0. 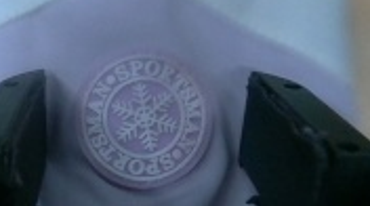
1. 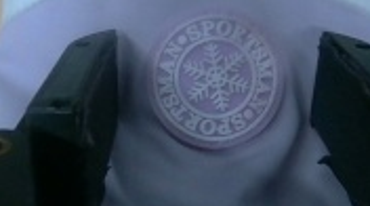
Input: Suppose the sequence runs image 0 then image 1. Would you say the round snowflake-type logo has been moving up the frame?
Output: yes
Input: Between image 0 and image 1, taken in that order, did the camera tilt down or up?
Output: down
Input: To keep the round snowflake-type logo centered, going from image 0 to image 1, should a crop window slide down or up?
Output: up
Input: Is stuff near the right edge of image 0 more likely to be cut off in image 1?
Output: yes
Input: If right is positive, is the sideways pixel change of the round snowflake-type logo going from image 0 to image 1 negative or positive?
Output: positive
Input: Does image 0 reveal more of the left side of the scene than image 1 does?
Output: no
